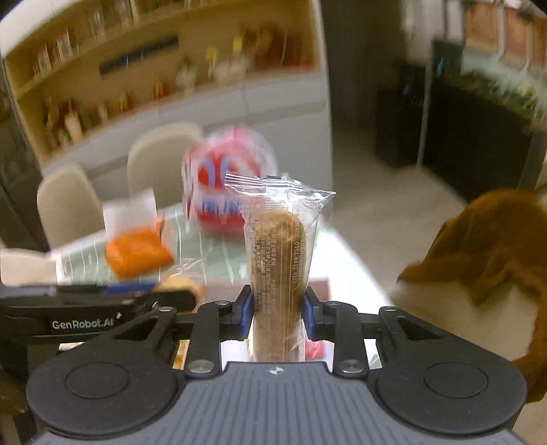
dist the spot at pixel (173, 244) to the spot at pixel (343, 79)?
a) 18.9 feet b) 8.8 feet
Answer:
b
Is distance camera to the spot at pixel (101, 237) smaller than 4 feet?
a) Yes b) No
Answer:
a
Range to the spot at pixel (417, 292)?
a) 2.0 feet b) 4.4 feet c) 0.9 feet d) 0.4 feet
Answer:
a
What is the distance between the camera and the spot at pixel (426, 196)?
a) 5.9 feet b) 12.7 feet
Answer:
a
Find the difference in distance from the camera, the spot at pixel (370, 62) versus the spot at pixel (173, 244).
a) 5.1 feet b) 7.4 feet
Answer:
a
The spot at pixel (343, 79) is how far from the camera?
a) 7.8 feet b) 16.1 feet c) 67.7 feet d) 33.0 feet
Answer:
a
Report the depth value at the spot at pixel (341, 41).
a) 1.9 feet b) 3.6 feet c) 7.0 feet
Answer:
c
